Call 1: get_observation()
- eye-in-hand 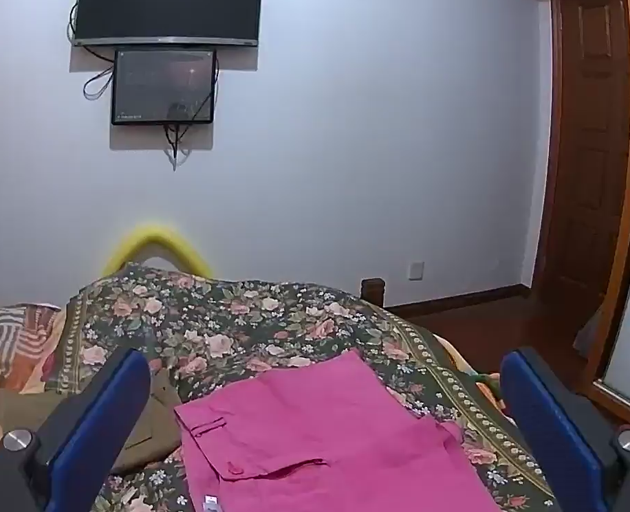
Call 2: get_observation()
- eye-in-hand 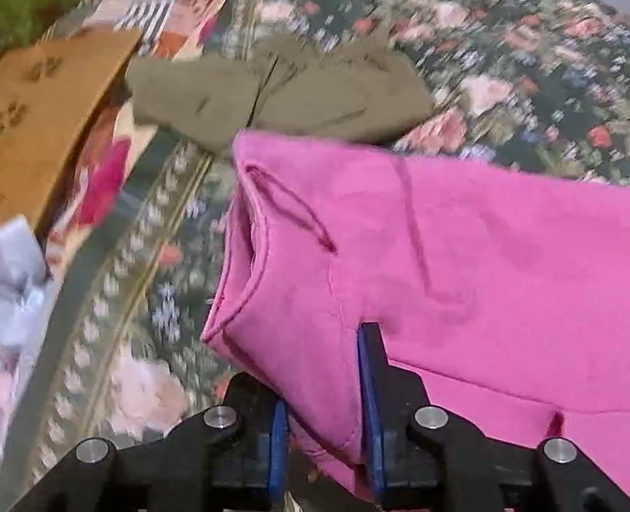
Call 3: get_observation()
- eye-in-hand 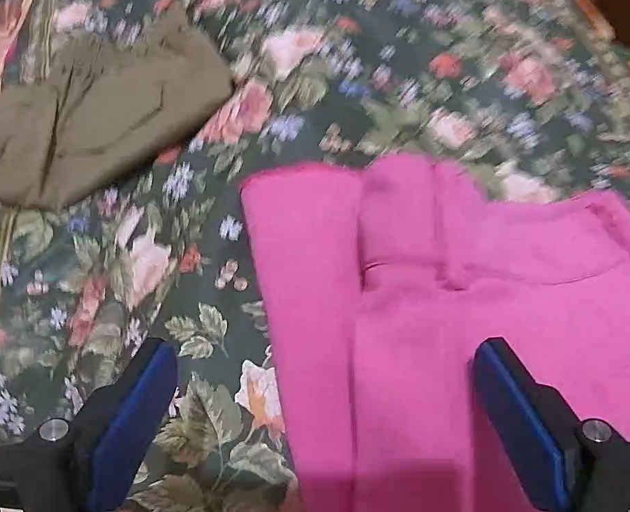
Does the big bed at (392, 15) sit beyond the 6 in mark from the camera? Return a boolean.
True

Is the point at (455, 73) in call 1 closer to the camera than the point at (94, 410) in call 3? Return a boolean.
False

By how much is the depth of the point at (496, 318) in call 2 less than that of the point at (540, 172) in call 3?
4.4 in

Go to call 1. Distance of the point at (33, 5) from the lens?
46.8 in

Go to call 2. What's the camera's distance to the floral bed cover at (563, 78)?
14.3 in

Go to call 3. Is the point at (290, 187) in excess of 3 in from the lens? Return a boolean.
True

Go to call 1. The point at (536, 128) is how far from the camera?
90.1 in

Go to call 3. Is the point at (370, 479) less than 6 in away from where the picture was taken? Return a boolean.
True

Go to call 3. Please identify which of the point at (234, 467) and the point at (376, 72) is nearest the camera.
The point at (234, 467)

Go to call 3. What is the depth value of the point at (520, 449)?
3.1 in

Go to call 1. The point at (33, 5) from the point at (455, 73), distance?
79.8 in

